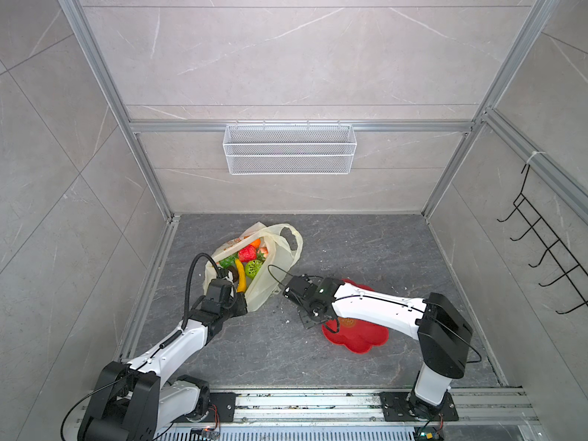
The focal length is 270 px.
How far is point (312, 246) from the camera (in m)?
1.118
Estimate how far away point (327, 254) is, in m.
1.092
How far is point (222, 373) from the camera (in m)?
0.813
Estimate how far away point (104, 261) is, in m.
0.849
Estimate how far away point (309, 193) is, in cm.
117.7
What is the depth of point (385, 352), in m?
0.852
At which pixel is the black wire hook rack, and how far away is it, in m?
(554, 246), 0.686 m
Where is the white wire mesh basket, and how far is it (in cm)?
(267, 155), 94.5 cm
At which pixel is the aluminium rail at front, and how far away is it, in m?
(300, 409), 0.761 m
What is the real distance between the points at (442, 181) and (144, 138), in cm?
117.0
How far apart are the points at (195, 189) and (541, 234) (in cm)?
117.0
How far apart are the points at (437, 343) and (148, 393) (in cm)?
46.2
